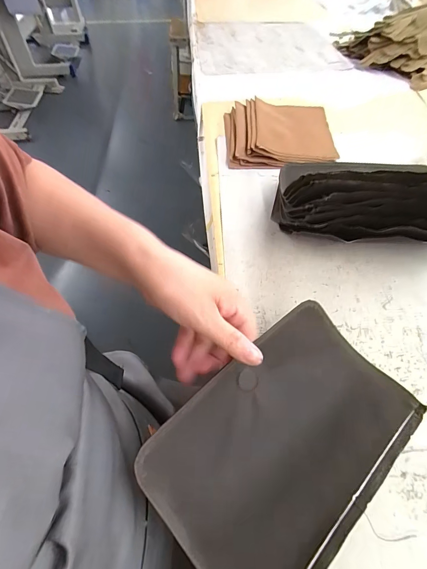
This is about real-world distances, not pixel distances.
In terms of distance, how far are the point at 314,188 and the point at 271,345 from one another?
0.192 m

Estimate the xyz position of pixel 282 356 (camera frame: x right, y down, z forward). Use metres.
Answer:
(0.064, 0.067, 0.291)

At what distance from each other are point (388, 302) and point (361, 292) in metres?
0.031

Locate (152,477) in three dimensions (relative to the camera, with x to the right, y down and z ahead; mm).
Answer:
(-45, 141, 229)

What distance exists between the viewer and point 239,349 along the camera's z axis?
25.3 centimetres

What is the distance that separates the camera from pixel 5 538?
0.144 meters

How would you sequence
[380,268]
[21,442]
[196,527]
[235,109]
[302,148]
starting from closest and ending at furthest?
[21,442] < [196,527] < [380,268] < [302,148] < [235,109]

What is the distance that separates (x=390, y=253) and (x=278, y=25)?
1.028 metres

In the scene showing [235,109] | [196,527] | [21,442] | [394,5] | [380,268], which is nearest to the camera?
[21,442]

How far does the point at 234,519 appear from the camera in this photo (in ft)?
0.771

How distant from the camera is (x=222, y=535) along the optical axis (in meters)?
0.228

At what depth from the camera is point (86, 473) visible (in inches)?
8.39

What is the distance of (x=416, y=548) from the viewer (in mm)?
232

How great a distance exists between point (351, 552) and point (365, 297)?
24.3 cm

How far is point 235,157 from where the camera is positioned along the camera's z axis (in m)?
0.521

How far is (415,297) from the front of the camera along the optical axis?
0.365 metres

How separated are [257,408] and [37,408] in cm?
17.5

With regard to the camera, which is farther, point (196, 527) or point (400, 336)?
point (400, 336)

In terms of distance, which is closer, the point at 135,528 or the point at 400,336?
the point at 135,528

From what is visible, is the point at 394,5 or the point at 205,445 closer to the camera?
the point at 205,445

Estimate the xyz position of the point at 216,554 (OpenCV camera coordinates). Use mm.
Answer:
(2, 190, 221)

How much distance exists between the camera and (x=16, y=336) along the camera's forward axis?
0.557 feet

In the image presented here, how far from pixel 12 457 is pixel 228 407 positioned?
0.160m
